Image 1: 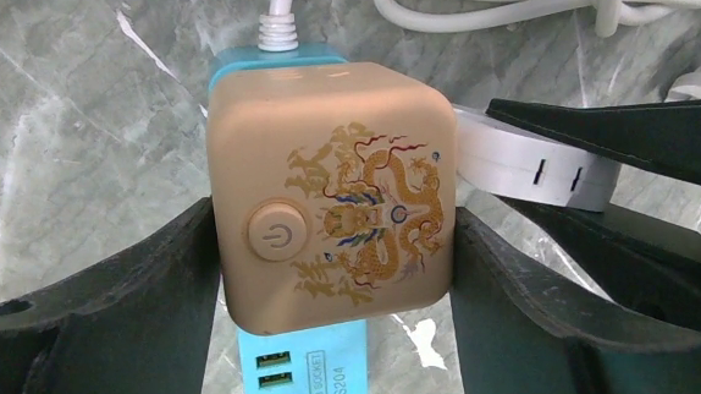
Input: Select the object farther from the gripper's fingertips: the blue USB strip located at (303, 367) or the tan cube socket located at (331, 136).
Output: The blue USB strip
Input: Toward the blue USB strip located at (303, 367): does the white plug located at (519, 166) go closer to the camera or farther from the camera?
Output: Farther
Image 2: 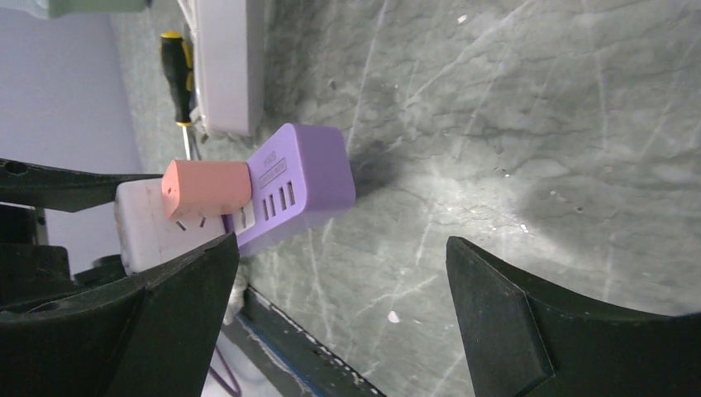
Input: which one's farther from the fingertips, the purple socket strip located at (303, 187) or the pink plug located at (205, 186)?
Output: The pink plug
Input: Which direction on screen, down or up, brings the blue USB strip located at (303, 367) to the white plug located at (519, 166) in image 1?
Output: Up
